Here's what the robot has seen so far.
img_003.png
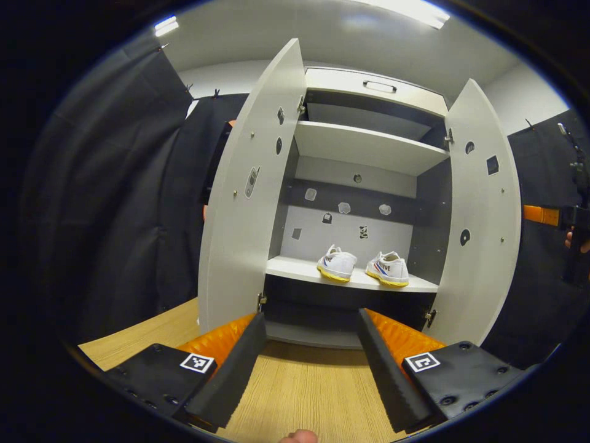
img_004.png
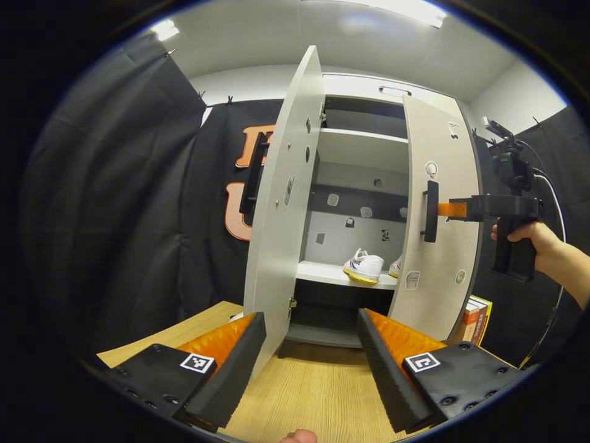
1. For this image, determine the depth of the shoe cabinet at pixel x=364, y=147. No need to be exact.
56 centimeters
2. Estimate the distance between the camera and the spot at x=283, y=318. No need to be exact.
39 centimeters
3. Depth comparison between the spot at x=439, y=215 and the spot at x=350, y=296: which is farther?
The spot at x=350, y=296
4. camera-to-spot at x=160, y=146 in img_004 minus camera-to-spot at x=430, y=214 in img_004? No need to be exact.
30 centimeters
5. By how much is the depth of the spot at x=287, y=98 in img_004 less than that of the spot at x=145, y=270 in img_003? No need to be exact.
42 centimeters
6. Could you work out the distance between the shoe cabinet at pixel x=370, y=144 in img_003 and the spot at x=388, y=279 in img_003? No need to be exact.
45 centimeters
